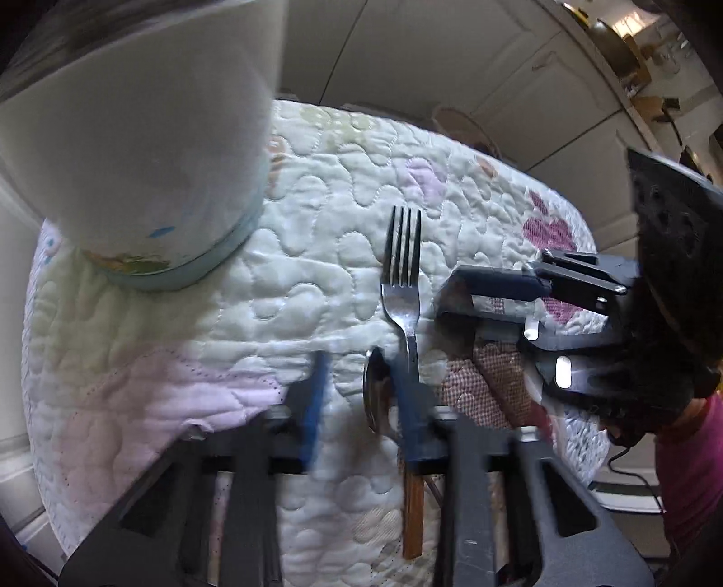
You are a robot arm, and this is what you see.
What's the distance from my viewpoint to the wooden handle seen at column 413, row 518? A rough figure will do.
Looks like 5 in.
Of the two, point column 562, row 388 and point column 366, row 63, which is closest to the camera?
It's point column 562, row 388.
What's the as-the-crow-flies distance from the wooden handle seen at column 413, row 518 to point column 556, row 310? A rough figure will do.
Straight line: 8 in.
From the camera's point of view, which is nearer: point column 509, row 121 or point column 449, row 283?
Going with point column 449, row 283.
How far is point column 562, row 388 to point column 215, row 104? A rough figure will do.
~6 in
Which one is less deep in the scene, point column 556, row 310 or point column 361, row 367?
Point column 361, row 367 is the nearer one.
